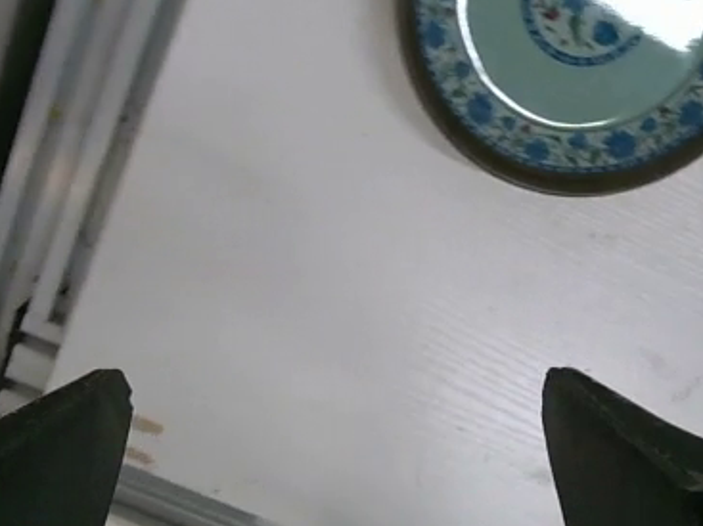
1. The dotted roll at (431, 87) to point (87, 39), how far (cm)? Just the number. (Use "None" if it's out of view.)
None
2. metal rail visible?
Yes
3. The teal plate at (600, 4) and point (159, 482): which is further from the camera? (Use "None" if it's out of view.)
point (159, 482)
